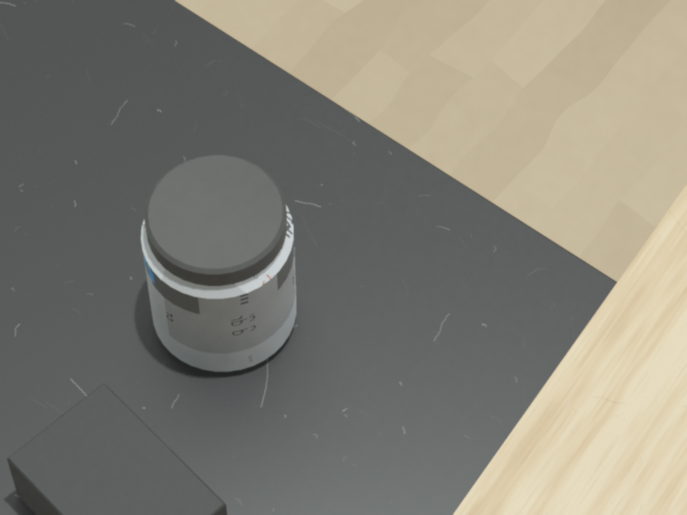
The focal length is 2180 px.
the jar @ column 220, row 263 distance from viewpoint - 106.3 cm
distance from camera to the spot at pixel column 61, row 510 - 105.7 cm
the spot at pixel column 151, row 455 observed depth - 107.2 cm
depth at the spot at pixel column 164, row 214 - 107.8 cm
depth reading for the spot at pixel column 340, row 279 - 117.6 cm
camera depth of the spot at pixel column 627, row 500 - 110.5 cm
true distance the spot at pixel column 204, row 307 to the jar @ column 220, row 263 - 3.1 cm
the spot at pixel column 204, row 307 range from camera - 108.4 cm
